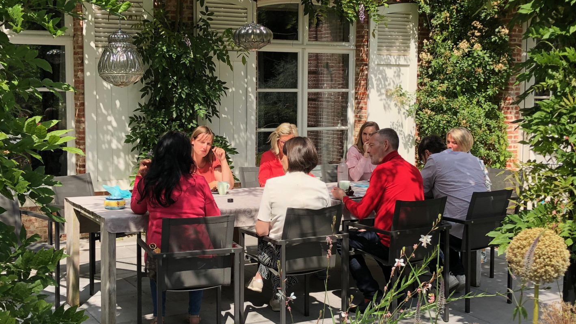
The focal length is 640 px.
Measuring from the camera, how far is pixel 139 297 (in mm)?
4021

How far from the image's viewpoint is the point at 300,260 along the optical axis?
13.8 ft

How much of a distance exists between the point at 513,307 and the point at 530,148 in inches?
82.2

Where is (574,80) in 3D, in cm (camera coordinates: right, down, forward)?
(130, -37, 292)

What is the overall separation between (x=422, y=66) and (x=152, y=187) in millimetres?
5527

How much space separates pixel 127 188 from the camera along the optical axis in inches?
280

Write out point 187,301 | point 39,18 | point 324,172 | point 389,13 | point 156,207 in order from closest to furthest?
point 39,18, point 156,207, point 187,301, point 324,172, point 389,13

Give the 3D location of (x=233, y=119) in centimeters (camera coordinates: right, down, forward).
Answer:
(-65, -49, 755)

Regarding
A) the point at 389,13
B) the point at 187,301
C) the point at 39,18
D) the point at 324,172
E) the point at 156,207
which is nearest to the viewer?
the point at 39,18

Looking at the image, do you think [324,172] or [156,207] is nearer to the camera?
[156,207]

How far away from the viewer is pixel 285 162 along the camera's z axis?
19.3 feet

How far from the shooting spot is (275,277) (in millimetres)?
4430

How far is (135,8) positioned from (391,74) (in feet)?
11.2

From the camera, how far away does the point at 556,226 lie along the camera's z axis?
2940 mm

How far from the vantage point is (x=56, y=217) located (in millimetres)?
2399

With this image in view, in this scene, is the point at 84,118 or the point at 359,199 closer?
the point at 359,199

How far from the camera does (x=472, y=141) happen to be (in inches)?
219

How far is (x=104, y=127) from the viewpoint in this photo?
6.90 m

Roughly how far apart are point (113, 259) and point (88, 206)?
60 centimetres

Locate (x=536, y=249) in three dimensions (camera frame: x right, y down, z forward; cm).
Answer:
(72, 25, 185)

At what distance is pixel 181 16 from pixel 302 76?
6.17 ft

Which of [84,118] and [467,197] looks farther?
[84,118]

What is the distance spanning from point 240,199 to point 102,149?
2527 millimetres
